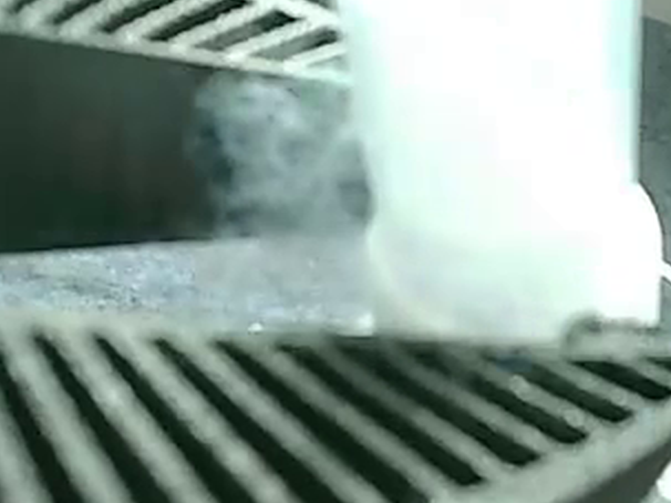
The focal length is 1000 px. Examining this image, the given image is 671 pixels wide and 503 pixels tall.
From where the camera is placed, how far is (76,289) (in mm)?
288

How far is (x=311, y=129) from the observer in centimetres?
8.0

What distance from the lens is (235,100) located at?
3.11 inches

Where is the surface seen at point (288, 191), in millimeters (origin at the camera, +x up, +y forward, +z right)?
(5, 83, -4)

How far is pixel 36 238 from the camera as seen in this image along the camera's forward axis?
81 mm

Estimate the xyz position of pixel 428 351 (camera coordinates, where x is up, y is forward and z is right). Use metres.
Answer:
(-0.006, 0.060, 0.006)

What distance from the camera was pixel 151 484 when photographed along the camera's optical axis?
0.153 ft

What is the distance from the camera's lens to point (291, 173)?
8.2 cm

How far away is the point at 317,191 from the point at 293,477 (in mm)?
36

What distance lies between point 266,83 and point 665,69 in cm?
37.4

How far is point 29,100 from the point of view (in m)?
0.075

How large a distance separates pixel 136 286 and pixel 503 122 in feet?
0.773

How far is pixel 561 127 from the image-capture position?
0.065 m

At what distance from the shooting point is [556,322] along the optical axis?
0.242 ft

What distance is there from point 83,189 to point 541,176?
0.118 ft

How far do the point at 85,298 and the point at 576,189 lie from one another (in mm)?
234

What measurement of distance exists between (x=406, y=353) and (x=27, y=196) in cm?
3.5

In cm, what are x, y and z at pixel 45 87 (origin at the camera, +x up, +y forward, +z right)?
(1.2, 7.5, -2.0)
